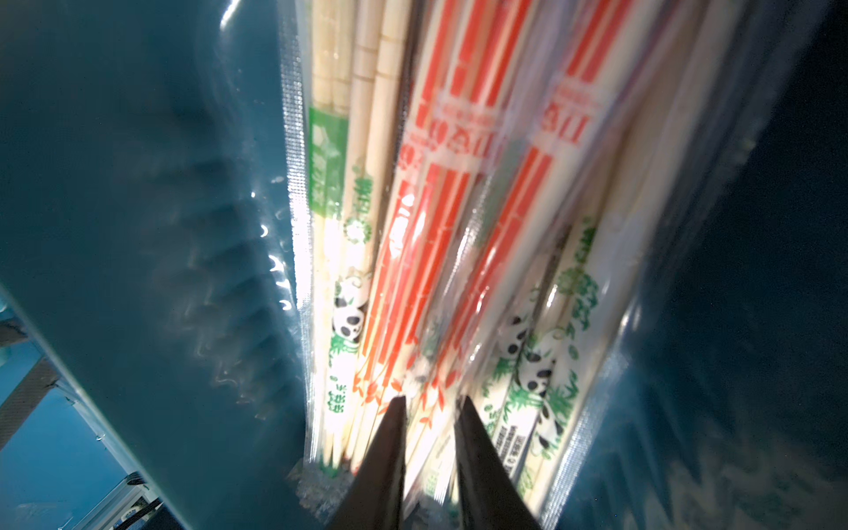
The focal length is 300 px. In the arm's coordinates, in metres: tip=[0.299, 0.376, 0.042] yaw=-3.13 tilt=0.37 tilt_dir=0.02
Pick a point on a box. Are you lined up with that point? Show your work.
Box: at (138, 230)
Going straight down, the gripper lands at: (430, 408)
Offset right in the image: about -0.079 m
Offset up in the image: about 0.057 m
Image right, in the arm's axes = (cos(yaw), sin(yaw)) = (cos(-3.13), sin(-3.13)) = (-1.000, -0.012)
Image up, in the arm's axes = (-sin(yaw), cos(yaw)) = (0.012, -1.000)
Move = offset right * image right + offset up * image up = -0.079 * (-1.000, -0.012) + 0.057 * (0.012, -1.000) = (0.080, -0.056) m
Goal = tip + move = (0.299, 0.376) + (0.080, -0.056) = (0.379, 0.320) m
Length of the move = sqrt(0.080^2 + (-0.056)^2) = 0.098 m
Lined up (within 0.02 m)? 0.098 >= 0.02, so no
